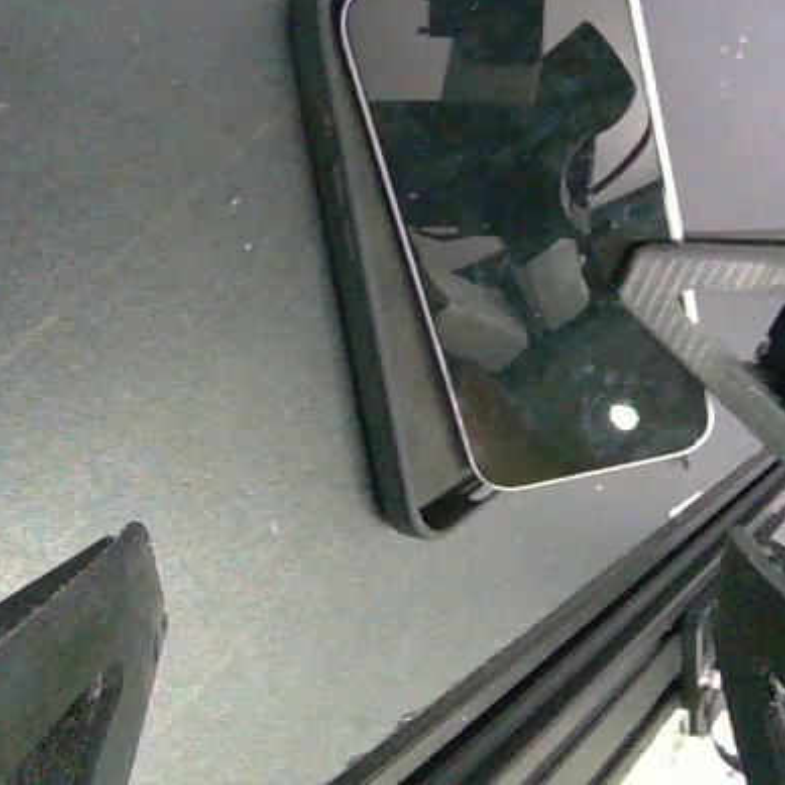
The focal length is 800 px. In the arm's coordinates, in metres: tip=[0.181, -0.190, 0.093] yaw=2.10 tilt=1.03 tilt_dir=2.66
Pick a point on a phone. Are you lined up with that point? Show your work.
Phone: at (495, 53)
Spot straight below the gripper: (62, 492)
Gap right in the image ≈ 0.083 m
Gap up in the image ≈ 0.097 m
Image right, in the arm's axes = (cos(yaw), sin(yaw)) = (cos(2.10), sin(2.10)) = (-0.505, 0.863)
Image up, in the arm's axes = (-sin(yaw), cos(yaw)) = (-0.863, -0.505)
Move = gap right * image right + gap up * image up = 0.083 * (-0.505, 0.863) + 0.097 * (-0.863, -0.505) = (-0.126, 0.023) m
Target = tip + move = (0.181, -0.190) + (-0.126, 0.023) = (0.055, -0.167) m
Distance to move = sqrt((-0.126)^2 + 0.023^2) = 0.128 m
Lined up (within 0.02 m)? 0.128 >= 0.02, so no
